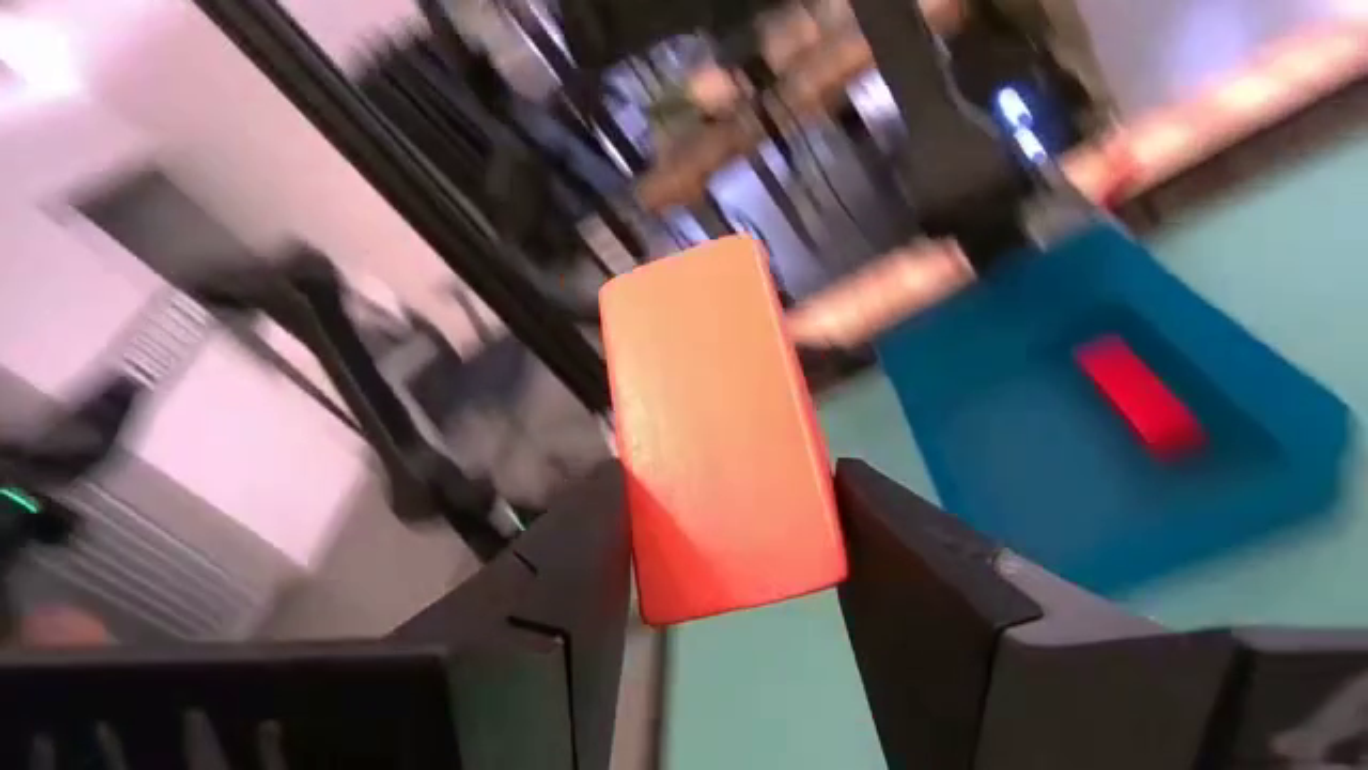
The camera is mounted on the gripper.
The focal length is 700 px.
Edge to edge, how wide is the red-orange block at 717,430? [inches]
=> 1.2 in
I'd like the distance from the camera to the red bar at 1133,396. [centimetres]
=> 44.2 cm
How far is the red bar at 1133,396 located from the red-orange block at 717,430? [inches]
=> 17.5 in
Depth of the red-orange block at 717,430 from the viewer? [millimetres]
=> 101 mm
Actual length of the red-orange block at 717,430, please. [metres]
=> 0.054 m
